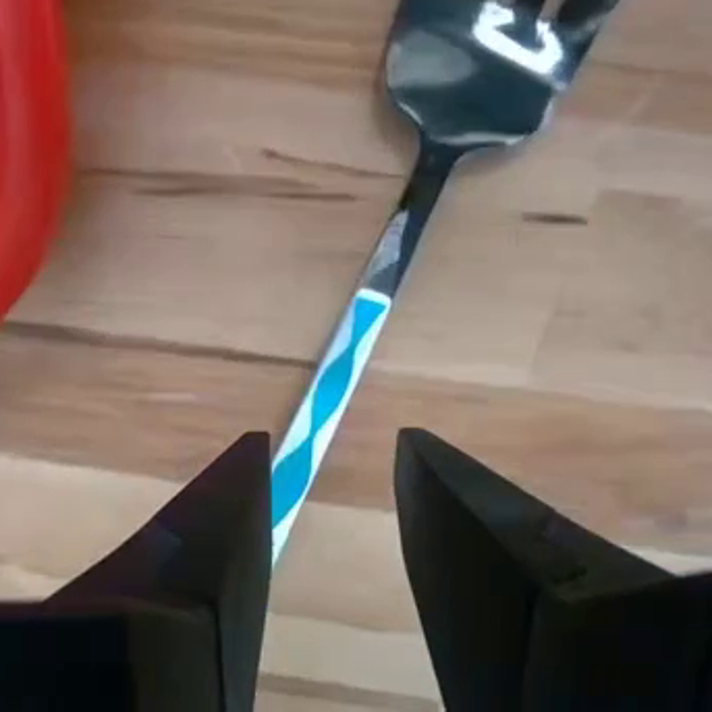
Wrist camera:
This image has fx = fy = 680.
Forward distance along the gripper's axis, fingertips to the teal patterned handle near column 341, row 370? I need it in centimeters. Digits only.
3.2
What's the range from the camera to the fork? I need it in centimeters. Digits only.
10.0
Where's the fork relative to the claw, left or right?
right
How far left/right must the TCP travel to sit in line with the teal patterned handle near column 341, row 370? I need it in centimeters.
right: 0.4
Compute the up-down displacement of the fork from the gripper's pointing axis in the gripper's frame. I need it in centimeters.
up: 6.5
